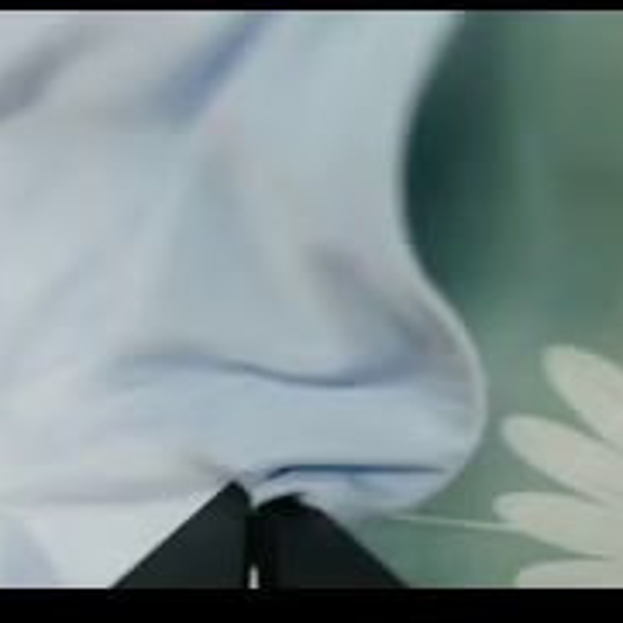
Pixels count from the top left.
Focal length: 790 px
In this image, the depth of the point at (559, 476) is roughly 176 mm.
Measured in 3D, the distance from the point at (225, 535) to the point at (590, 397) is 78 mm.
Comparing the point at (590, 397) with the point at (542, 43), the object at greater depth is the point at (590, 397).
